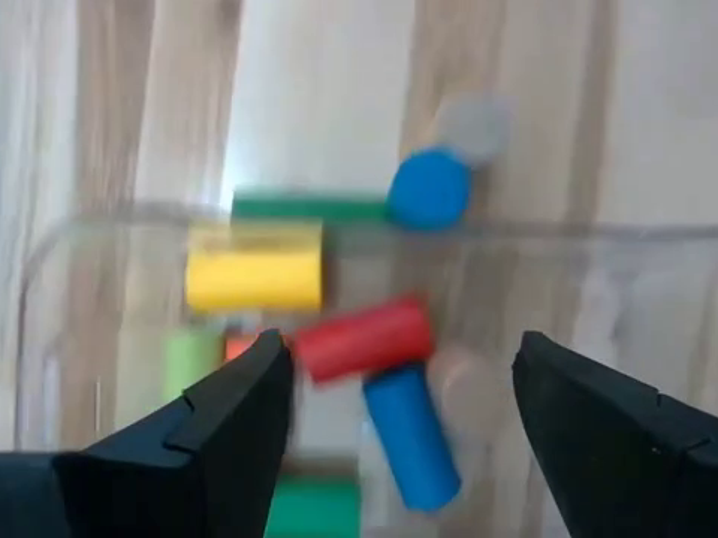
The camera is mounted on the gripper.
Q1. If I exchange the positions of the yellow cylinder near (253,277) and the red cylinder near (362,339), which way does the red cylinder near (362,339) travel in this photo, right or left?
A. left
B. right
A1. A

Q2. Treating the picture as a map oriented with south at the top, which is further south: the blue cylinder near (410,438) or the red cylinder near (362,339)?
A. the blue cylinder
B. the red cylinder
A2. B

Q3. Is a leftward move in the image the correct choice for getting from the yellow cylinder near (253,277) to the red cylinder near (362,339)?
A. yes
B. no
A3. B

